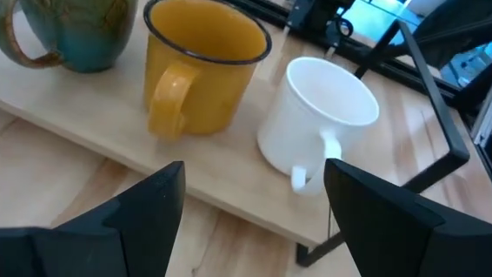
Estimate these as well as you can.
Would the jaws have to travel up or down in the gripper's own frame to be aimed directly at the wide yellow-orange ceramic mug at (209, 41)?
Go up.
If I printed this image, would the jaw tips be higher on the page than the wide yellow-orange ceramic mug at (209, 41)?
No.
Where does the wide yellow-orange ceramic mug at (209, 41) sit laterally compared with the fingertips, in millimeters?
Close to 31 millimeters to the left.
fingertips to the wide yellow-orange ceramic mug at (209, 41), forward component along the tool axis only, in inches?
I'd say 8.4 inches.
